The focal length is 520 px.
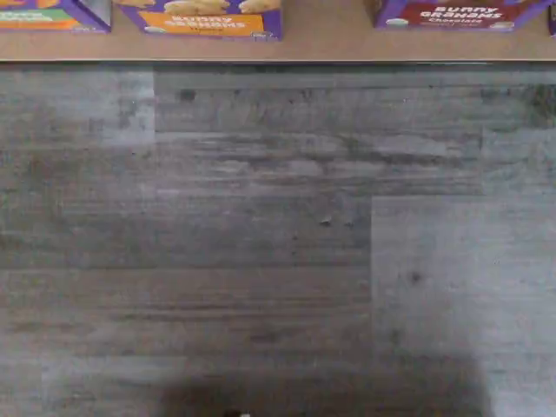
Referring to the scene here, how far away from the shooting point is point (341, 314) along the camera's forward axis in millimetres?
614

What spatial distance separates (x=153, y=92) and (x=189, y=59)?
0.090 meters

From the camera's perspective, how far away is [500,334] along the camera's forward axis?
0.613 m

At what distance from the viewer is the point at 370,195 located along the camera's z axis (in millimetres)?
606

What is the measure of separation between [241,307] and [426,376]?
231mm

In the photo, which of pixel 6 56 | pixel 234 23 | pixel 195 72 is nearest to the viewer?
pixel 234 23

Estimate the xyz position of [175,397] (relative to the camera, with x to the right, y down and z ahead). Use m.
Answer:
(-0.129, 0.211, 0.620)

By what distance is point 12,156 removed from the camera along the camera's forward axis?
60.7cm

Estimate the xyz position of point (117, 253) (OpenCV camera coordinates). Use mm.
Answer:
(-195, 41, 612)

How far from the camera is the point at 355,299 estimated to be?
613 millimetres

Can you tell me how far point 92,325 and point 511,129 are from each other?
0.534 m

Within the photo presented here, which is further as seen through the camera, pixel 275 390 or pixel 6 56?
pixel 275 390

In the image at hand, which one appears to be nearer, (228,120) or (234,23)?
(234,23)

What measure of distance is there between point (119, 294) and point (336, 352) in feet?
0.864

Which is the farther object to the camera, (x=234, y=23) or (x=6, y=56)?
(x=6, y=56)

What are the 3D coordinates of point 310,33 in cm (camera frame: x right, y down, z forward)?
(2.5, -18.5, 52.9)

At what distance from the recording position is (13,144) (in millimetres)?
606

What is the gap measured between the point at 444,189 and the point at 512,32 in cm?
17.7

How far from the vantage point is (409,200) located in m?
0.606

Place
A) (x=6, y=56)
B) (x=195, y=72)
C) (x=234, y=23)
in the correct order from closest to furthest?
(x=234, y=23), (x=6, y=56), (x=195, y=72)

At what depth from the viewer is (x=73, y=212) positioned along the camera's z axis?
0.610 meters

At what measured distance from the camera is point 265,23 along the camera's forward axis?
46.9cm

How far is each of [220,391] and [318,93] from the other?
1.201ft
